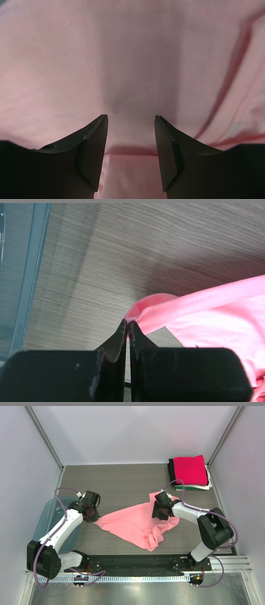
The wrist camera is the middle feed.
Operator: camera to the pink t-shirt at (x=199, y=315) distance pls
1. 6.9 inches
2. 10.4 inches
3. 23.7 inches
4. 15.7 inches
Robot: 2.
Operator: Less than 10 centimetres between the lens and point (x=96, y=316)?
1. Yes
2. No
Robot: 2.
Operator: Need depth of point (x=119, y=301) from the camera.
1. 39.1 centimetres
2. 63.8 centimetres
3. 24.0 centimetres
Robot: 3.
